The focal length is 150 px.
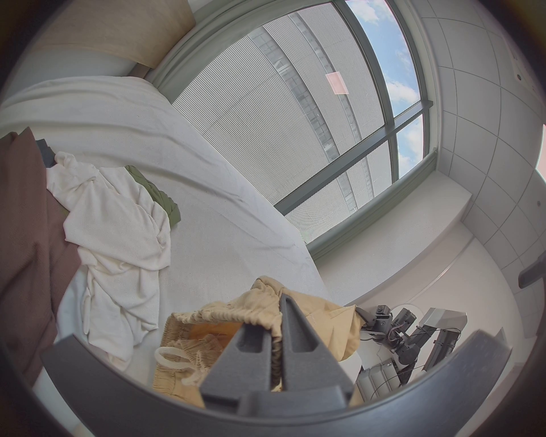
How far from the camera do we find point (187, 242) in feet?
1.014

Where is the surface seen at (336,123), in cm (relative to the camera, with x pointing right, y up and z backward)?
(59.6, 88.4, -116.4)

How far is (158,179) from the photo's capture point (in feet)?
1.067

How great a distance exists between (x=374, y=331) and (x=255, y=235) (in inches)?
21.43

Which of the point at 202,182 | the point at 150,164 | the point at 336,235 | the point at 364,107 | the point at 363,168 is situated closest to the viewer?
the point at 150,164

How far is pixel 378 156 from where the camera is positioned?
56.88 inches

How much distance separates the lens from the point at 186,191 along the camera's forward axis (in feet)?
1.337

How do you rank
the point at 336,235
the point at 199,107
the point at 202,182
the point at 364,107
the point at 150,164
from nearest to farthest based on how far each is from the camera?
the point at 150,164, the point at 202,182, the point at 199,107, the point at 364,107, the point at 336,235

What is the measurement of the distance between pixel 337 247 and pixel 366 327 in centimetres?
180.1

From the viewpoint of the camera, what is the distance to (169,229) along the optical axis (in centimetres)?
25.8

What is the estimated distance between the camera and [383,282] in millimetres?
1553

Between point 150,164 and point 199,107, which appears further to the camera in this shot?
point 199,107

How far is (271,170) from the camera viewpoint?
1.316m

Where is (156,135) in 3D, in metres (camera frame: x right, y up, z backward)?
(-0.411, 0.295, -0.397)

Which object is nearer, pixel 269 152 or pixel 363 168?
pixel 269 152

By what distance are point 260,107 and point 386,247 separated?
7.033ft

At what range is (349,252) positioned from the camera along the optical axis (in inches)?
74.07

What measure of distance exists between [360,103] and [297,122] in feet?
2.338

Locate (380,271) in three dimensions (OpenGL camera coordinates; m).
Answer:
(1.401, -0.687, -1.585)

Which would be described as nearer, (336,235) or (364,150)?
(364,150)

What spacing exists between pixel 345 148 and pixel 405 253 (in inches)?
60.67

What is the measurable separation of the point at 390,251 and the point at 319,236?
1006mm

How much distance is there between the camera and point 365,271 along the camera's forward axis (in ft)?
5.516
